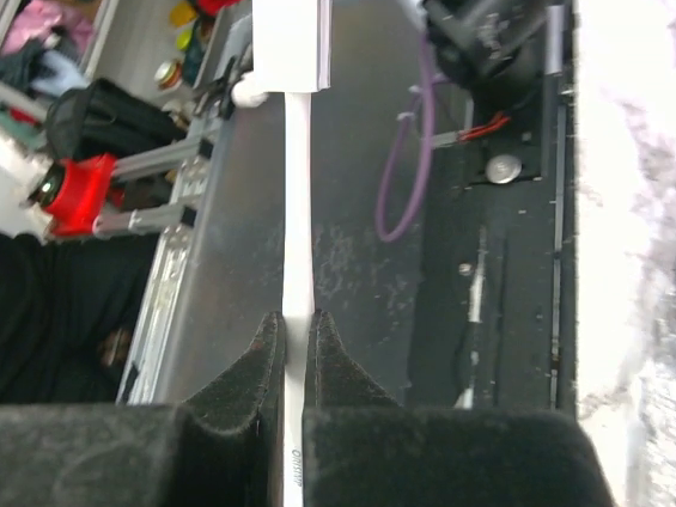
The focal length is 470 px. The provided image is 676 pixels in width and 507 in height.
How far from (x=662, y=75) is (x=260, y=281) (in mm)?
457

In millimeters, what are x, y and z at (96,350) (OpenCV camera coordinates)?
(-531, 214, 1005)

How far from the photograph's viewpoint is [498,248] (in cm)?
43.0

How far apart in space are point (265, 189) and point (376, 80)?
20.3 cm

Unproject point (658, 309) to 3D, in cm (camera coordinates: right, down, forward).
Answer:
(23.4, 4.1, 34.6)

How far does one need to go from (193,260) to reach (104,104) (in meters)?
1.119

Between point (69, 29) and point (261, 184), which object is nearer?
point (261, 184)

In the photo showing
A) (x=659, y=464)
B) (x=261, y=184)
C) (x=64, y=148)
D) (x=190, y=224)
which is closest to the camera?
(x=659, y=464)

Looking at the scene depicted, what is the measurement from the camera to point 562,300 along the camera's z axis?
15.20 inches

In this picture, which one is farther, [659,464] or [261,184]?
[261,184]

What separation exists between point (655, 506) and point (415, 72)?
467 mm

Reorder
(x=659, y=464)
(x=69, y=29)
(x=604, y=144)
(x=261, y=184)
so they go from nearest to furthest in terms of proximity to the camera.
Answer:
(x=659, y=464) < (x=604, y=144) < (x=261, y=184) < (x=69, y=29)

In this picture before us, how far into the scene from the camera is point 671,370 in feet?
1.082

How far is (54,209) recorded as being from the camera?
83.0 cm

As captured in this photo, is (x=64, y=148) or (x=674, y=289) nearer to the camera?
(x=674, y=289)

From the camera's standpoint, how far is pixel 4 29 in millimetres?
1621

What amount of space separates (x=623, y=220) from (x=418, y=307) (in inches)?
7.36

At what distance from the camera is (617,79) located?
417 millimetres

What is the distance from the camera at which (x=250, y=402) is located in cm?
7.7

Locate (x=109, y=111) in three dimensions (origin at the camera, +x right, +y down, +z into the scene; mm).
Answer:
(-763, -473, 1536)

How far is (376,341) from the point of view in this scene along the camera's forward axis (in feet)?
1.539

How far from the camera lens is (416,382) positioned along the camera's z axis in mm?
432

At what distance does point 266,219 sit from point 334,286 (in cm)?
15.9
